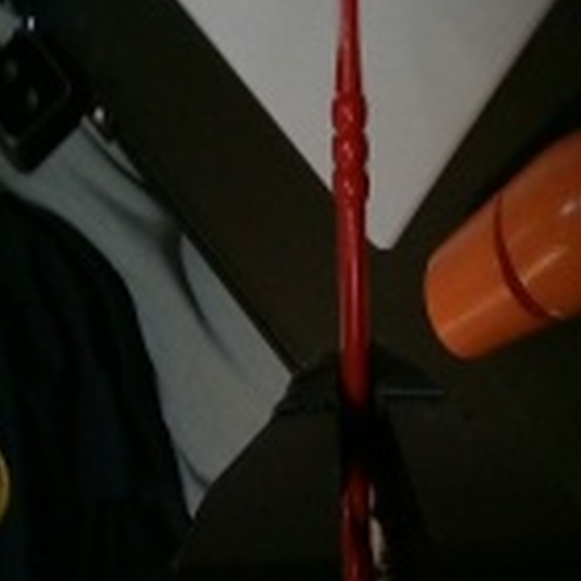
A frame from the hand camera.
### What's the depth of the toy carrot near (x=529, y=242) in this frame? Roughly is fine.
199 millimetres

### What distance is pixel (x=462, y=163) from the camera at? Roughly is fine.
238 millimetres

### What's the camera depth reading for pixel (x=466, y=97)? Roughly is fine.
222 millimetres

